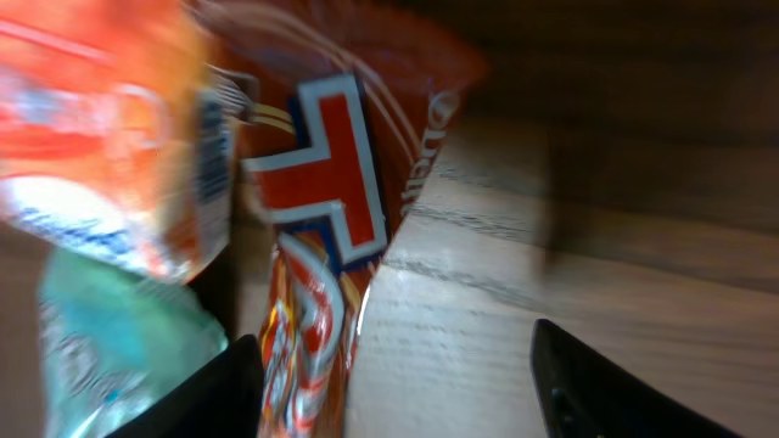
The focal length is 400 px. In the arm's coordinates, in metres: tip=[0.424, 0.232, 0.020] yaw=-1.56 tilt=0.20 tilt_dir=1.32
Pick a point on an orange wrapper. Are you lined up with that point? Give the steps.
Orange wrapper: at (347, 77)
Going straight down, the gripper lands at: (402, 301)
Gap right in the image ≈ -0.005 m
Gap up in the image ≈ 0.064 m
Image right, in the arm's axes = (cos(yaw), sin(yaw)) = (cos(-1.56), sin(-1.56)) = (0.011, -1.000)
Image up, in the arm's axes = (-sin(yaw), cos(yaw)) = (1.000, 0.011)
Move = gap right * image right + gap up * image up = -0.005 * (0.011, -1.000) + 0.064 * (1.000, 0.011) = (0.064, 0.006) m
Target = tip + move = (0.424, 0.232) + (0.064, 0.006) = (0.488, 0.238) m
Distance to move = sqrt(0.064^2 + 0.006^2) = 0.064 m
Lined up (within 0.02 m)? 0.064 >= 0.02, so no
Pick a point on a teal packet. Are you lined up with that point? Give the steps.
Teal packet: at (130, 336)
Going straight down, the gripper lands at: (402, 301)
Gap right in the image ≈ -0.064 m
Gap up in the image ≈ 0.002 m
Image right, in the arm's axes = (cos(yaw), sin(yaw)) = (cos(-1.56), sin(-1.56)) = (0.011, -1.000)
Image up, in the arm's axes = (-sin(yaw), cos(yaw)) = (1.000, 0.011)
Move = gap right * image right + gap up * image up = -0.064 * (0.011, -1.000) + 0.002 * (1.000, 0.011) = (0.001, 0.064) m
Target = tip + move = (0.424, 0.232) + (0.001, 0.064) = (0.425, 0.296) m
Distance to move = sqrt(0.001^2 + 0.064^2) = 0.064 m
Lined up (within 0.02 m)? 0.064 >= 0.02, so no
